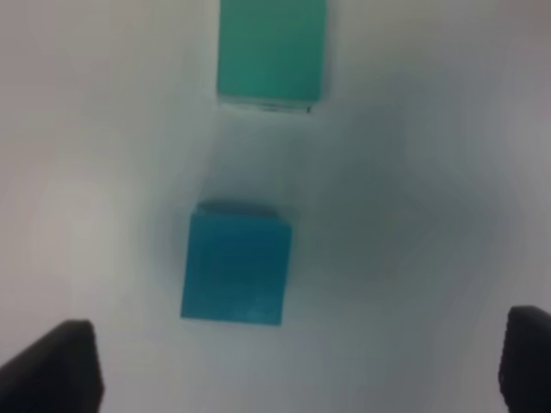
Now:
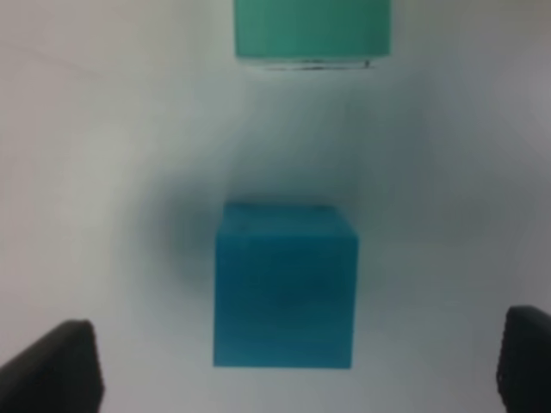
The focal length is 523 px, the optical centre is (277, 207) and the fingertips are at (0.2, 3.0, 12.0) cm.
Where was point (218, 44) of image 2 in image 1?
[204, 87]
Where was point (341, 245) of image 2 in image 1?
[278, 232]
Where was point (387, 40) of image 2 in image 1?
[318, 90]
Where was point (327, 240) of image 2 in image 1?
[269, 227]
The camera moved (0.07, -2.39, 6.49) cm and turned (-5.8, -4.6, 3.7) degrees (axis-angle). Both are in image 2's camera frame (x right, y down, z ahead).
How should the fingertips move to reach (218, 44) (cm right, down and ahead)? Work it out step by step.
In image 1: (204, 87)
Lens distortion: small
Corrected for the turn = (204, 87) rotated by (5.8, 4.6, -3.7) degrees = (236, 35)
Shift in x = 236 - 218 = 18 px
Pixels from centre = 236 - 277 = -41 px
Depth = (focal length * move right - pixels from centre * move ahead) / shift = (523 * 0.07 - (-41) * 6.49) / 18 = (36.61 - (-266.09)) / 18 = 302.7 / 18 = 16.8 cm
Right of the camera = (x - centre x) * depth / focal length = (218 - 277) * 16.8 / 523 = -1.9 cm
Down from the camera = (y - centre y) * depth / focal length = (44 - 207) * 16.8 / 523 = -5.2 cm
Offset = (right, down, depth) - fingertips = (-1.9, -5.2, 16.8) - (0.2, 3.0, 12.0) = (-2.1, -8.2, 4.8) cm
Between the fingers? no
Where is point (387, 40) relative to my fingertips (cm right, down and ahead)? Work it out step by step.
In image 1: (318, 90)
Lens distortion: small
Corrected for the turn = (318, 90) rotated by (5.8, 4.6, -3.7) degrees = (353, 28)
Shift in x = 353 - 387 = -34 px
Pixels from centre = 353 - 277 = 76 px
Depth = (focal length * move right - pixels from centre * move ahead) / shift = (523 * 0.07 - 76 * 6.49) / (-34) = (36.61 - 493.24) / (-34) = -456.63 / (-34) = 13.4 cm
Right of the camera = (x - centre x) * depth / focal length = (387 - 277) * 13.4 / 523 = 2.8 cm
Down from the camera = (y - centre y) * depth / focal length = (40 - 207) * 13.4 / 523 = -4.3 cm
Offset = (right, down, depth) - fingertips = (2.8, -4.3, 13.4) - (0.2, 3.0, 12.0) = (2.6, -7.3, 1.4) cm
Between the fingers? no
